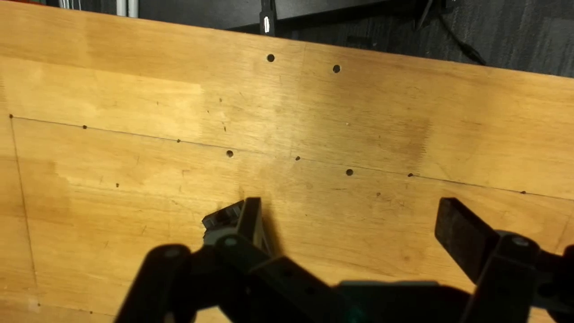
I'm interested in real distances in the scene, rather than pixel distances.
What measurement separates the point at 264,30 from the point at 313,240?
0.954 ft

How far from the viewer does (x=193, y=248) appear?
19.01 inches

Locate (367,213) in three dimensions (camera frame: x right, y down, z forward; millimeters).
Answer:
(108, 68, 445)

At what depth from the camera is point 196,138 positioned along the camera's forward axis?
1.413 ft

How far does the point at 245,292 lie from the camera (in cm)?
10.0

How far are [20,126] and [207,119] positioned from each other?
25.9cm

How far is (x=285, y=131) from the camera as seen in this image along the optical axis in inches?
16.52

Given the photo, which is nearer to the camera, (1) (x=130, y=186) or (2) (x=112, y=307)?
(1) (x=130, y=186)

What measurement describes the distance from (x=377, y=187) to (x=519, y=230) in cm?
19.6

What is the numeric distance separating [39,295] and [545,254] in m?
0.671

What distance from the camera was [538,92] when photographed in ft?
1.248

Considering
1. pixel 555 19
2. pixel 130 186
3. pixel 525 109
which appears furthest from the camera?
pixel 555 19

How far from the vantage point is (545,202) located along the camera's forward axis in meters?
0.420

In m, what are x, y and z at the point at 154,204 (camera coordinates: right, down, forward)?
(-0.190, 0.059, 0.467)

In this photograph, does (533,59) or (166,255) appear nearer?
(166,255)

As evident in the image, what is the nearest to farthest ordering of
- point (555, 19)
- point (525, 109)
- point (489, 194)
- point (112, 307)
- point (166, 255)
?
point (166, 255)
point (525, 109)
point (489, 194)
point (112, 307)
point (555, 19)

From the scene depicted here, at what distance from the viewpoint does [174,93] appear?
0.414 metres

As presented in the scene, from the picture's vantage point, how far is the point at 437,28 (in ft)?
3.745

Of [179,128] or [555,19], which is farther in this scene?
[555,19]

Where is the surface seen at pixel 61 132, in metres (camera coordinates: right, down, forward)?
(-0.304, -0.042, 0.442)

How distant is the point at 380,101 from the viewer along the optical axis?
0.399 metres

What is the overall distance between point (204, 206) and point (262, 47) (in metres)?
0.228
